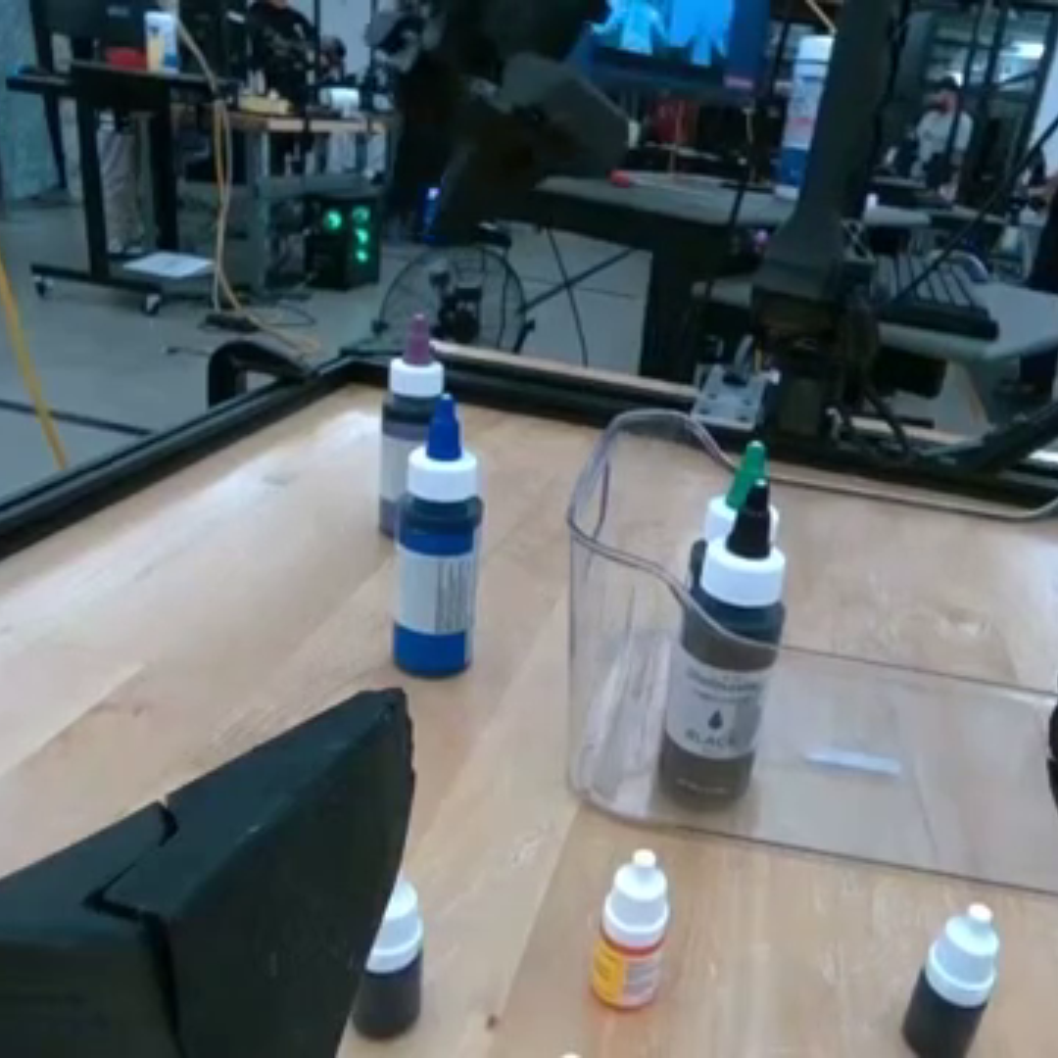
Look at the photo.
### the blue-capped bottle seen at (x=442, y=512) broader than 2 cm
yes

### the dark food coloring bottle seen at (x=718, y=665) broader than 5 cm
no

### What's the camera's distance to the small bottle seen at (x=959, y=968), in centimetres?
approximately 25.4 cm

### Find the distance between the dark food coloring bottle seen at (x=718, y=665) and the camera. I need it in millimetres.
approximately 316 mm

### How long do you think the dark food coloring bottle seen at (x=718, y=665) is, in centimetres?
approximately 11.5 cm

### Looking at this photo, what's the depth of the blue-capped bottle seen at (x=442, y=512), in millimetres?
approximately 370 mm

